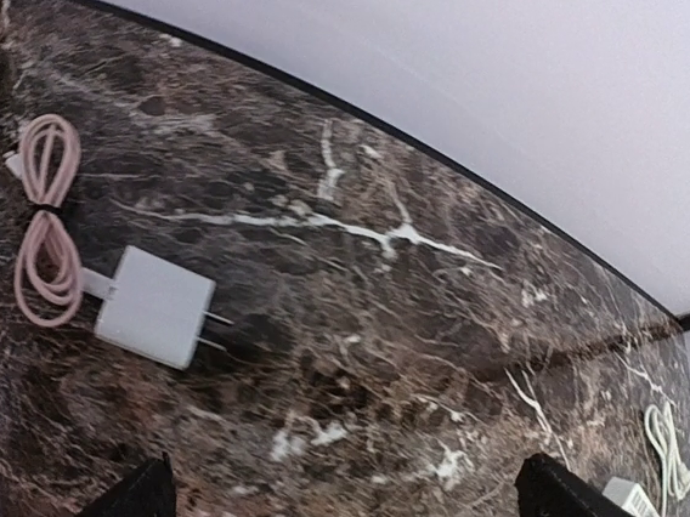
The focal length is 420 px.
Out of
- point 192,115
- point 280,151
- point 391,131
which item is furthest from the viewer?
point 391,131

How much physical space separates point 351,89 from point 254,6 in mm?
102

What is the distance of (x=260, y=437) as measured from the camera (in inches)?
7.42

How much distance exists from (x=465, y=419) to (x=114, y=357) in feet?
0.715

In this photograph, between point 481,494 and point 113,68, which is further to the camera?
point 481,494

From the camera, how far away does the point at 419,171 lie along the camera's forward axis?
0.326 m

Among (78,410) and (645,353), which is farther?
(645,353)

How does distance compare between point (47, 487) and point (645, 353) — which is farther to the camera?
point (645, 353)

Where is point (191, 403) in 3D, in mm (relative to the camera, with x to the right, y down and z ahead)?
(-72, 67, 177)

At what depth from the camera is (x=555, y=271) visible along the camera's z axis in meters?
0.391

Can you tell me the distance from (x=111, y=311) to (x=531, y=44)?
31.8 cm

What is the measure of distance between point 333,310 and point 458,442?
12.3 centimetres

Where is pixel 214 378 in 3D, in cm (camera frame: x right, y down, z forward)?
(-6.3, 5.7, 18.8)

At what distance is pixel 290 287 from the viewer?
0.750ft

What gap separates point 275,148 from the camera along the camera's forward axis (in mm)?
258

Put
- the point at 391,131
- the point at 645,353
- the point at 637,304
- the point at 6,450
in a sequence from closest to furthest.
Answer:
the point at 6,450, the point at 391,131, the point at 645,353, the point at 637,304

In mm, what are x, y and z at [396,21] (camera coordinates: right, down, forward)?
(37, -169, 264)

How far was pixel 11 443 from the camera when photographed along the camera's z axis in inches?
4.96

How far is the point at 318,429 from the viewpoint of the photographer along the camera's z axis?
0.676 ft

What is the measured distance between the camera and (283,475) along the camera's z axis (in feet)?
0.612

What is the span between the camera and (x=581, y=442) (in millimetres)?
324

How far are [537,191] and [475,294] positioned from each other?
0.569 feet
